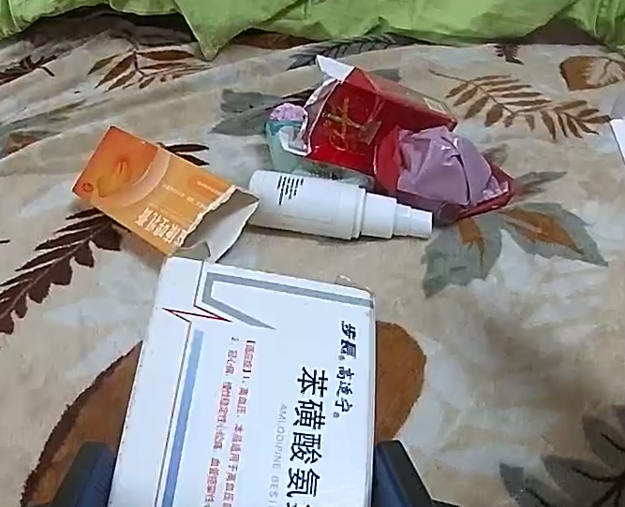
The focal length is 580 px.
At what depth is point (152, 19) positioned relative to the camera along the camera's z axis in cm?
64.2

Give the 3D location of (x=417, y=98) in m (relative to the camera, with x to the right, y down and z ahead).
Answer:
(0.061, -0.088, 0.316)

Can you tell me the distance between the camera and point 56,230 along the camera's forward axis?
30.7 centimetres

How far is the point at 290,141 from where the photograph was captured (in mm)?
318

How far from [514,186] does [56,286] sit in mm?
277

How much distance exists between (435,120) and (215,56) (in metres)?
0.317

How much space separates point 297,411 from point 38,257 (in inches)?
8.92

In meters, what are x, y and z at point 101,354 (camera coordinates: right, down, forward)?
(-0.088, 0.042, 0.227)

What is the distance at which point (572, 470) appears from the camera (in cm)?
18.1

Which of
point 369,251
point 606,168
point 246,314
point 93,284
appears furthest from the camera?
point 606,168

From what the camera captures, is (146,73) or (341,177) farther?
(146,73)

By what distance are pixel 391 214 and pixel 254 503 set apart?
215 mm

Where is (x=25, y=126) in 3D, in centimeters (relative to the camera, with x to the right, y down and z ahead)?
(-23.5, -11.1, 43.0)

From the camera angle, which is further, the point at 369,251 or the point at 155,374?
the point at 369,251

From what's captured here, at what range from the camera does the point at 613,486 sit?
17.4 cm

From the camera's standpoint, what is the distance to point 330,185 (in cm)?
30.0

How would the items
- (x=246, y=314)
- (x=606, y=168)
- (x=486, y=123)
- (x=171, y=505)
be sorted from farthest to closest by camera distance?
(x=486, y=123)
(x=606, y=168)
(x=246, y=314)
(x=171, y=505)

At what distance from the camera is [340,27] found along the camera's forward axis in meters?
0.617

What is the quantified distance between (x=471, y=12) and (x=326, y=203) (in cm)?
44.7

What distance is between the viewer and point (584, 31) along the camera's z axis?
0.696m

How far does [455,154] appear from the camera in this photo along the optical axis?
29.4 cm

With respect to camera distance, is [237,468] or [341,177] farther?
[341,177]

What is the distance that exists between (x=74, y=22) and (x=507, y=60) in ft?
1.657
